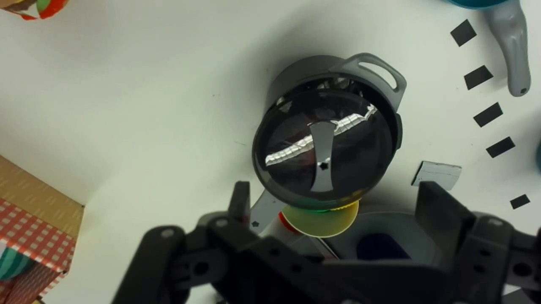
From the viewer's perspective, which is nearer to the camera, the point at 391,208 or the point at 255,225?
the point at 255,225

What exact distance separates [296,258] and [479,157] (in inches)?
14.61

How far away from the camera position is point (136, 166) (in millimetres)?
355

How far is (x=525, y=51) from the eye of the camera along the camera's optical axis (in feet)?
0.946

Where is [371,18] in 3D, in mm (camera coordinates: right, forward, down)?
(93, 290, -126)

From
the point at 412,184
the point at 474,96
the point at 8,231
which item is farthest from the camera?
the point at 412,184

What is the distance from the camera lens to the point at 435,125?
0.348 meters

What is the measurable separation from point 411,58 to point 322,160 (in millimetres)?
154

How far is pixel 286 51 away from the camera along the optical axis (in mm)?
301

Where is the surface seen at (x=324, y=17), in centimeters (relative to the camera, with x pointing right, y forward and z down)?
(4.8, 28.7, -12.6)

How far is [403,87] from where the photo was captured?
236mm

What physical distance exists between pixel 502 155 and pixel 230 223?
0.387 m

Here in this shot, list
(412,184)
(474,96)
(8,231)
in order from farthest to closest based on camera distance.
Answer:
(412,184) → (474,96) → (8,231)

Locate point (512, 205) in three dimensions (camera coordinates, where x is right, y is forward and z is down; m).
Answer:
(0.317, 0.409, 0.069)

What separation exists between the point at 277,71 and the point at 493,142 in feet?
0.877

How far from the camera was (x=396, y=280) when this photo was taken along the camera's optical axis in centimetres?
8.9

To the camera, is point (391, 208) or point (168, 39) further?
point (391, 208)

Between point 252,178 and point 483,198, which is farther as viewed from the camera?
point 483,198

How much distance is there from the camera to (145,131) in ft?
1.097

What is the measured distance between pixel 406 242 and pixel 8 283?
499 mm

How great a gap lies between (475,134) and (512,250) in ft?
0.975

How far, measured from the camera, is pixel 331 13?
28.6 cm

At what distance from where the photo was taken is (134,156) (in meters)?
0.349
